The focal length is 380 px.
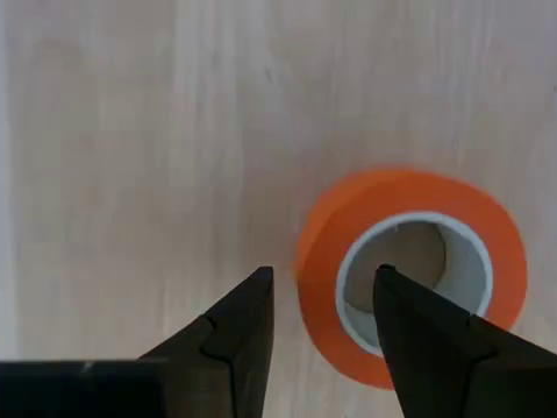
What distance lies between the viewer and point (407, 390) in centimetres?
8.2

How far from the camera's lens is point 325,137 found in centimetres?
11.1

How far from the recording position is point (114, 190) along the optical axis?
0.113 m

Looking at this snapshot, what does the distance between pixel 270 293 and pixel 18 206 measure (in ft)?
0.271

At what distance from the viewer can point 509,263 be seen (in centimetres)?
9.6

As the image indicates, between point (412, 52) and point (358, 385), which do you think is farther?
point (358, 385)

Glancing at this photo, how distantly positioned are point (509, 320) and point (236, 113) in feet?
0.311

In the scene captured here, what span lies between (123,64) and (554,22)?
0.123m

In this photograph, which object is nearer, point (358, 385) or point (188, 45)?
point (188, 45)

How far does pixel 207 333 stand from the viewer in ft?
0.218

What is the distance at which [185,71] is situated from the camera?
0.107 metres

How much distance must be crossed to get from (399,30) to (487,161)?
4.7cm

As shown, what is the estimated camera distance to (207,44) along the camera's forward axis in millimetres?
105

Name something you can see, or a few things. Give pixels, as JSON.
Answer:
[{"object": "orange tape roll", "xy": [412, 274]}]

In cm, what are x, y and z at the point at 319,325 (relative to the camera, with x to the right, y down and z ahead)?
(1.1, 3.1, 9.8)

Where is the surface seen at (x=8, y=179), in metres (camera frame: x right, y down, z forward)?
(-0.080, -0.009, 0.112)

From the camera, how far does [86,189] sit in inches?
4.45

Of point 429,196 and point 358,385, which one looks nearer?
point 429,196
